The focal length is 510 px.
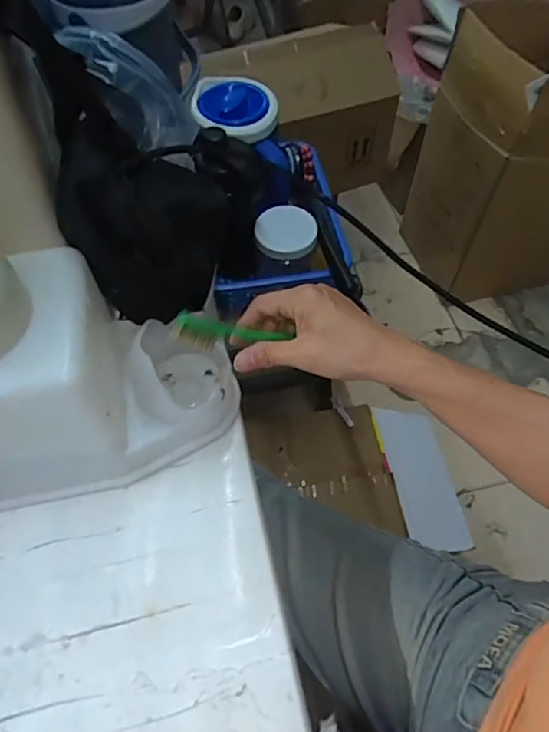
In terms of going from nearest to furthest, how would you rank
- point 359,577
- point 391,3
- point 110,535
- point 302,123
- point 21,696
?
point 21,696 → point 110,535 → point 359,577 → point 302,123 → point 391,3

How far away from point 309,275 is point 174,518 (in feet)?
1.408

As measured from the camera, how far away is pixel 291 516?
0.651 meters

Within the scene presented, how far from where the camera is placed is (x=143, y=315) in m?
0.427

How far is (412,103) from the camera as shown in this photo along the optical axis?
60.97 inches

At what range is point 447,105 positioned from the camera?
1.256 meters

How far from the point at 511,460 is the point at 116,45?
480mm

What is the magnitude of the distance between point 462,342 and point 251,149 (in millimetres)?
1033

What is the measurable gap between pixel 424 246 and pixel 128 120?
122.2cm

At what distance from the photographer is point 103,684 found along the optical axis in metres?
0.364

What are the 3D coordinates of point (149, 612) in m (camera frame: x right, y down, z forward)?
(-0.096, 0.190, 0.391)

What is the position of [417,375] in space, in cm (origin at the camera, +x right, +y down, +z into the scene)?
(10.4, 0.7, 37.1)

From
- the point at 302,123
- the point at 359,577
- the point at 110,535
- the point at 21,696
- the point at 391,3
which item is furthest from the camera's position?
the point at 391,3

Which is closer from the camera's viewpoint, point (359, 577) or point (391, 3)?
point (359, 577)

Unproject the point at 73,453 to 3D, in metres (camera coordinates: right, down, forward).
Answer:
(-0.156, 0.068, 0.396)

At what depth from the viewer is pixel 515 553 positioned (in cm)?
117.6

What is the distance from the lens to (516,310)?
158.5cm

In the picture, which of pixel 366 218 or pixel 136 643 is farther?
pixel 366 218

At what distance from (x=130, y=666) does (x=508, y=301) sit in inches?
60.83

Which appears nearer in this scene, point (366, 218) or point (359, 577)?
point (359, 577)

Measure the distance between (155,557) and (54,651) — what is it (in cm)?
9.4

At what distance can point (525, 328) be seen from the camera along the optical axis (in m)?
1.578

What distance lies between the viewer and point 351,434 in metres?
1.051
